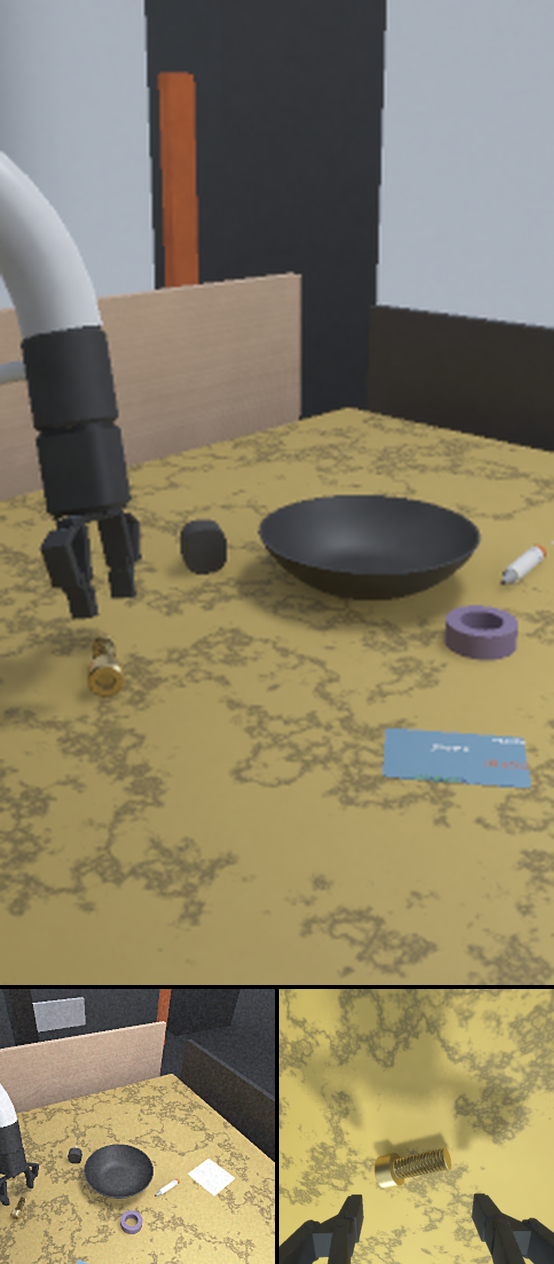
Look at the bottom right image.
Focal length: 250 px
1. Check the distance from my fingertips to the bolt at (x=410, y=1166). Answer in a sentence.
It measures 1.3 in.
